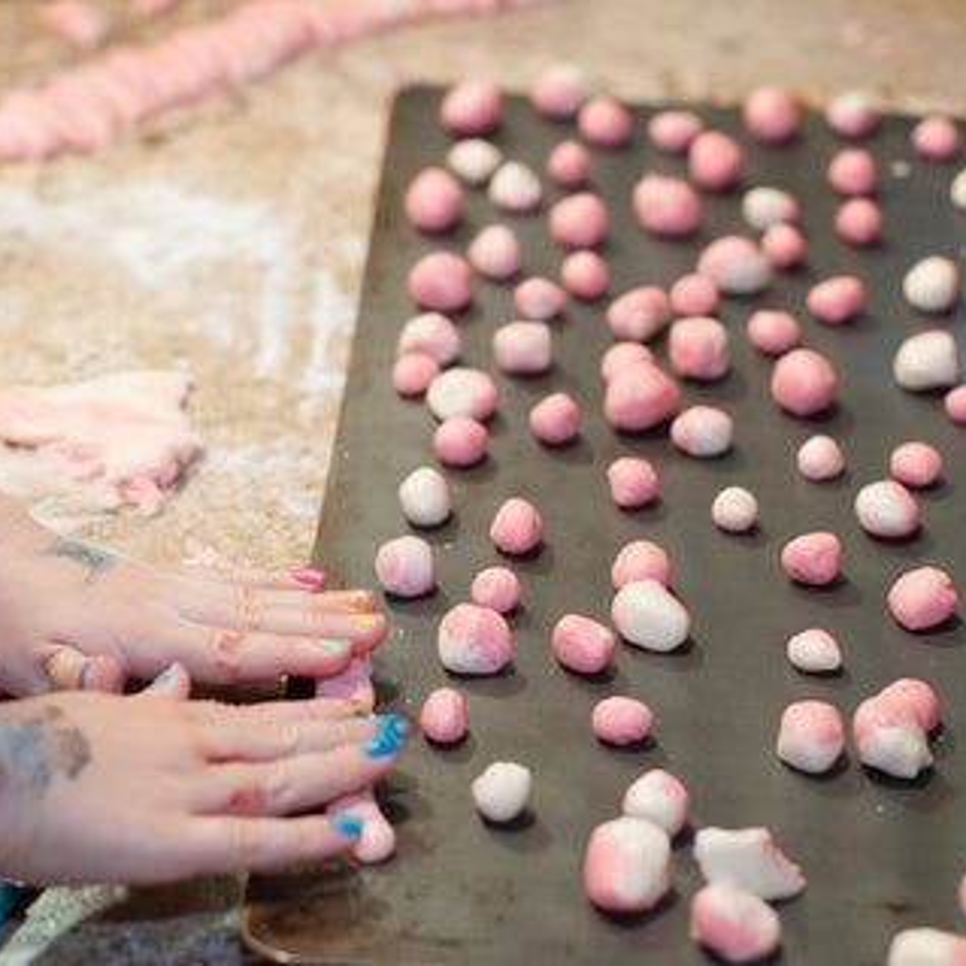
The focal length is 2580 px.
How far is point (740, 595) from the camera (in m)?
0.86
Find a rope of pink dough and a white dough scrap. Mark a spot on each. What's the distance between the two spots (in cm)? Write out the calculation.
Rope of pink dough: at (364, 797), depth ≈ 77.6 cm
White dough scrap: at (746, 861), depth ≈ 75.1 cm
Difference across the image ≈ 11.2 cm
Depth difference = 77.6 - 75.1 = 2.5 cm
Distance = √(difference across the image² + depth difference²) = √(11.2² + 2.5²) = 11.5 cm
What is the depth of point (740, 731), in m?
0.81
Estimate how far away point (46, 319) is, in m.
1.03
